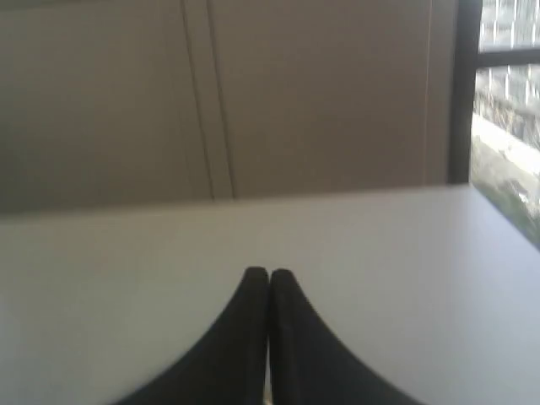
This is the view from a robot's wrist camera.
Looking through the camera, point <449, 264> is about 0.346 m away.
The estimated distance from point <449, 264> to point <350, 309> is 0.100 m.
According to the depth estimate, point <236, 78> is 0.566 m from the camera.
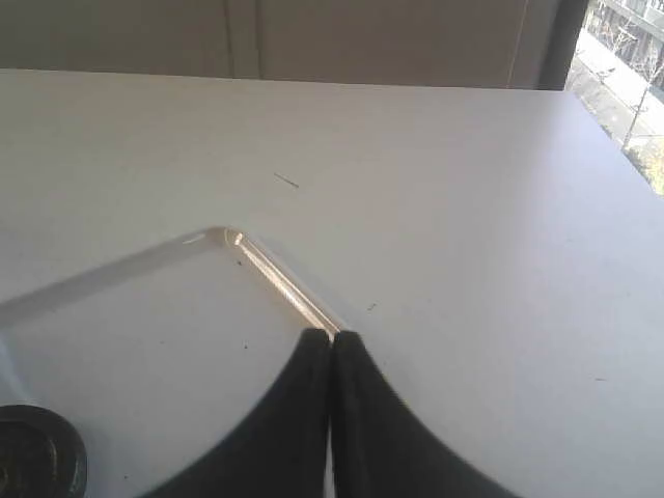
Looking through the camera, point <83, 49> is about 0.812 m away.
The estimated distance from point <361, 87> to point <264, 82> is 0.139 m.
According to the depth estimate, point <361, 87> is 0.715 m from the camera.
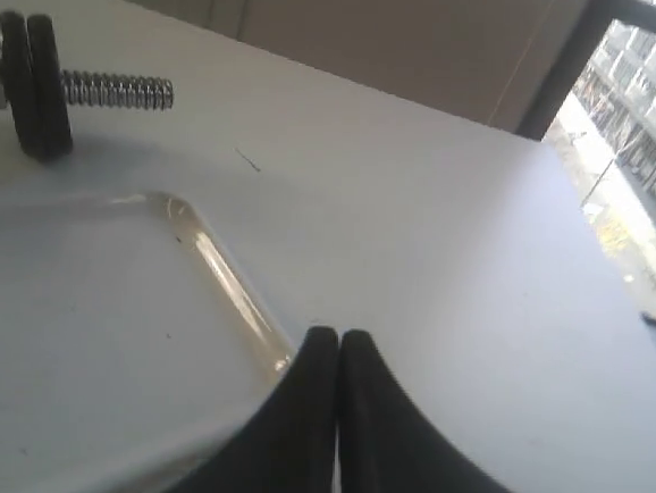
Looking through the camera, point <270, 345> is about 0.345 m away.
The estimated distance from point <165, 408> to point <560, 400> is 0.240 m.
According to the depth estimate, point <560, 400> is 0.361 m from the camera.
